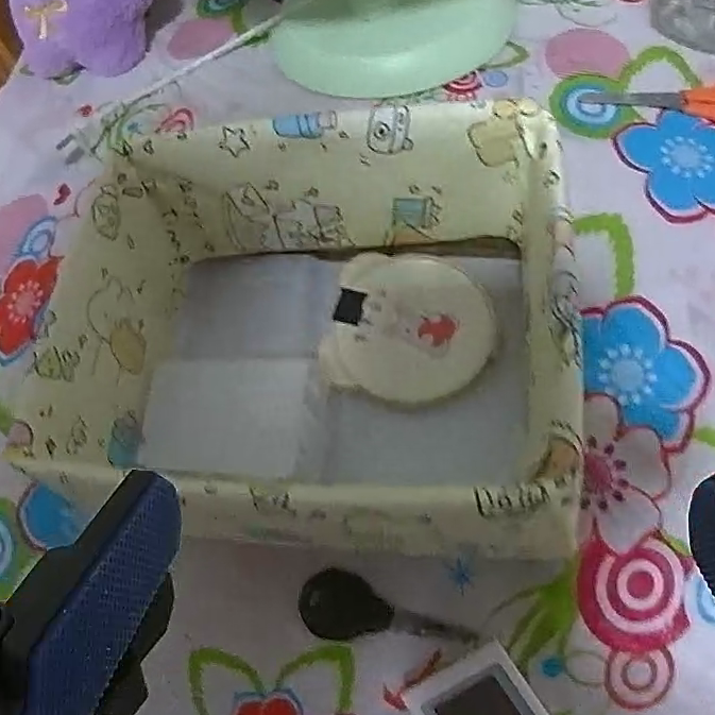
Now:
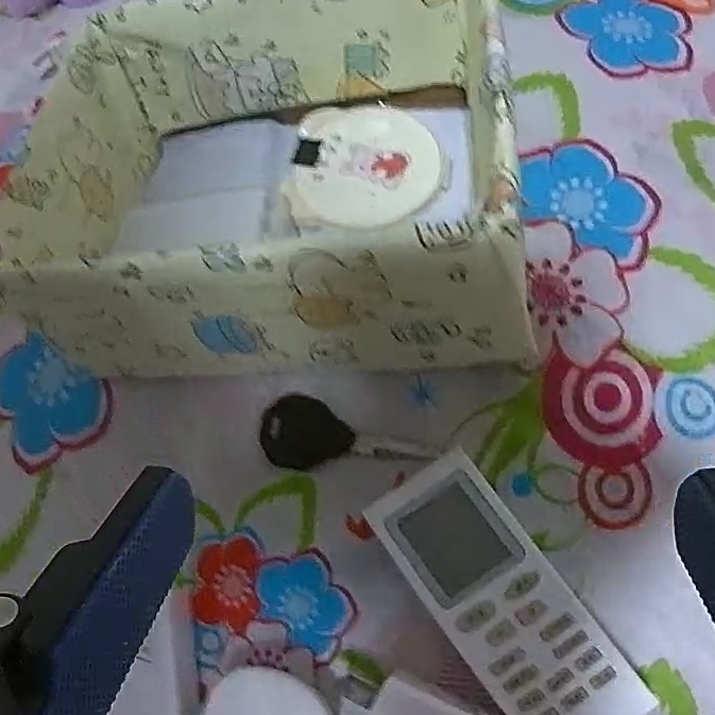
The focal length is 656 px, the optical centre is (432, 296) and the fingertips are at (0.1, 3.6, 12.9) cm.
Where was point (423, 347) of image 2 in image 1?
[466, 553]
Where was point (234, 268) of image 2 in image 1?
[284, 513]
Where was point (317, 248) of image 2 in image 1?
[370, 505]
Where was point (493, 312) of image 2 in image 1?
[541, 542]
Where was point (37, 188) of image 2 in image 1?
[67, 360]
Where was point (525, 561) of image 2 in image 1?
out of view
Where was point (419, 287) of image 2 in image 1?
[470, 531]
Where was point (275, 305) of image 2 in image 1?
[324, 530]
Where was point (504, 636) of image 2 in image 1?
out of view
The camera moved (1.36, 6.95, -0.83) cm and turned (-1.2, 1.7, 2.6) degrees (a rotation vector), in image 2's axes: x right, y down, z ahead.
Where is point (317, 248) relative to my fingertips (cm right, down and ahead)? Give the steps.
Match in image 1: (370, 505)
Lens distortion: small
With the camera's turn undone = (370, 505) rotated by (1.2, -1.7, -2.6) degrees = (360, 494)
Disparity in y = 494 - 248 = 246 px
Pixels from centre = 494 - 296 = 198 px
Depth = (focal length · move down - pixels from centre · move ahead) / disparity = (656 · 6.95 - 198 · (-0.83)) / 246 = (4559.2 - (-164.34)) / 246 = 4723.54 / 246 = 19.2 cm
Right of the camera = (x - centre x) · depth / focal length = (317 - 432) · 19.2 / 656 = -3.4 cm
Down from the camera = (y - centre y) · depth / focal length = (248 - 296) · 19.2 / 656 = -1.4 cm
From the fingertips = (right, down, depth) - fingertips = (-3.4, -1.4, 19.2) - (0.1, 3.6, 12.9) = (-3.5, -5.0, 6.3) cm
Is that point where the fingertips would close? no
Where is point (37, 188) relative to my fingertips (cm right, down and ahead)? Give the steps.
Match in image 1: (67, 360)
Lens distortion: too large to triangulate
Depth ≈ 22.9 cm
Right of the camera ≈ -16.1 cm
Down from the camera ≈ -4.4 cm
From the fingertips = (right, down, depth) - fingertips = (-16.1, -4.4, 22.9) - (0.1, 3.6, 12.9) = (-16.2, -8.0, 10.0) cm
Is that point where the fingertips would close? no
